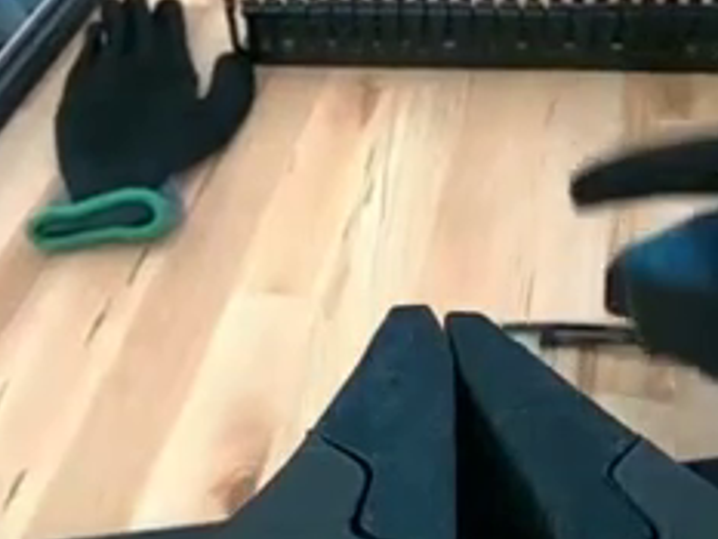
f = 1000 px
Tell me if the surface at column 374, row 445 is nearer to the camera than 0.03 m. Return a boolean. false
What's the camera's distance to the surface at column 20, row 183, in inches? Approximately 22.3 in.
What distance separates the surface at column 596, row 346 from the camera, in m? The surface at column 596, row 346 sits about 0.459 m away.
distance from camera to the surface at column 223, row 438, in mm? Looks like 440 mm.
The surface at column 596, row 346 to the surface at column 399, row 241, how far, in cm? ~11.4 cm
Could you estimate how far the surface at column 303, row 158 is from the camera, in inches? Maybe 22.2 in.
